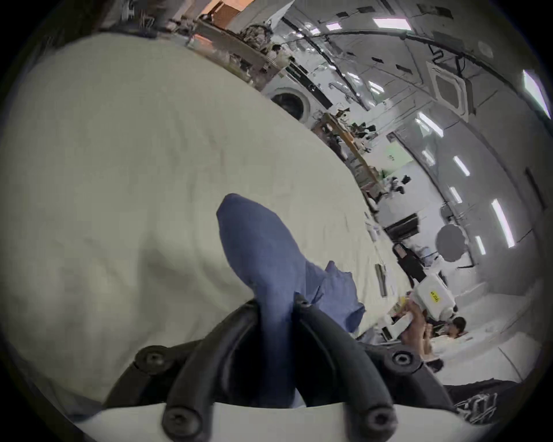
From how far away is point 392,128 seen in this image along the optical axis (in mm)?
5036

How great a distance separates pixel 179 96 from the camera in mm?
264

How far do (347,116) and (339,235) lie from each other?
7301mm

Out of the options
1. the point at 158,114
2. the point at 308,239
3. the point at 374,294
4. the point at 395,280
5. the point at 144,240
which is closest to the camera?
the point at 144,240

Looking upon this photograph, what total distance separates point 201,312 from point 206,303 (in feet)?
0.045

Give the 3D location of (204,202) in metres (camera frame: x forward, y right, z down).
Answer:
(0.228, -0.107, -0.029)

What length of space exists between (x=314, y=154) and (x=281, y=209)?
1.736ft

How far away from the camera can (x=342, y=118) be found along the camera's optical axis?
18.075ft

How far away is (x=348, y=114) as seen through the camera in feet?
18.675

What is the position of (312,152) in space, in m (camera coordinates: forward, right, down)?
(0.764, 0.181, -0.348)

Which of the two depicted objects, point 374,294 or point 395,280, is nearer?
point 374,294

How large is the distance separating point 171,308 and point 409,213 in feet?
18.126

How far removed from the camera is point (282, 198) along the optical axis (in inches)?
14.83

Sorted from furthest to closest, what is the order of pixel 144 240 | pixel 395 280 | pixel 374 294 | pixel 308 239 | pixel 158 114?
pixel 395 280, pixel 374 294, pixel 308 239, pixel 158 114, pixel 144 240

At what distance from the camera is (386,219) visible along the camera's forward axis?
431.0cm

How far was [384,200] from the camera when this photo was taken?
13.318ft

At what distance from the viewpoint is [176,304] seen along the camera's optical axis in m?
0.147

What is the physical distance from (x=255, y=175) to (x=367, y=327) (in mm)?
568

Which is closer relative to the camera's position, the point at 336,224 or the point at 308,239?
the point at 308,239

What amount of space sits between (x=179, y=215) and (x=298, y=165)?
44.1 cm

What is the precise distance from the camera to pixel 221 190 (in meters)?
0.259

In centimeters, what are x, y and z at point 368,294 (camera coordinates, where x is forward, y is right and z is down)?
(50.1, 33.4, 26.6)

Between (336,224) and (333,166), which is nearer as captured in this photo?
(336,224)
